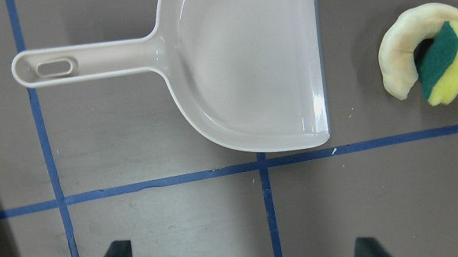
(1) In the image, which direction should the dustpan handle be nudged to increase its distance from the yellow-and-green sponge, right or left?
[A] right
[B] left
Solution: [B]
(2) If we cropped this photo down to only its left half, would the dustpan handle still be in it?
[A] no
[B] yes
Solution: [B]
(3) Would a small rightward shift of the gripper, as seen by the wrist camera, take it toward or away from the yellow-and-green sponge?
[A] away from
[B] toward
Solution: [B]
